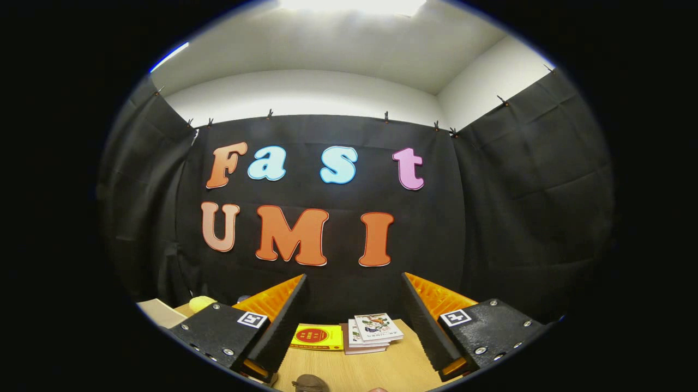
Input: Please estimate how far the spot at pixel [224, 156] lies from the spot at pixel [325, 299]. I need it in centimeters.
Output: 113.9cm
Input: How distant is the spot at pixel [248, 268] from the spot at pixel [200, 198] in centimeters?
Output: 59.4cm
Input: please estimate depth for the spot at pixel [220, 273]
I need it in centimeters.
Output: 73.8cm
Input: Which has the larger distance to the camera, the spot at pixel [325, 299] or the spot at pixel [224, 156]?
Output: The spot at pixel [224, 156]
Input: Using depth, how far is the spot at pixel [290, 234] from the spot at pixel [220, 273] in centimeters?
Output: 55.6cm
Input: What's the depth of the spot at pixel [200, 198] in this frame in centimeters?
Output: 81.9cm
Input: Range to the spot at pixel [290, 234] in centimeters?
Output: 82.3cm
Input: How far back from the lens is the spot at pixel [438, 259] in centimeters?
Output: 85.8cm
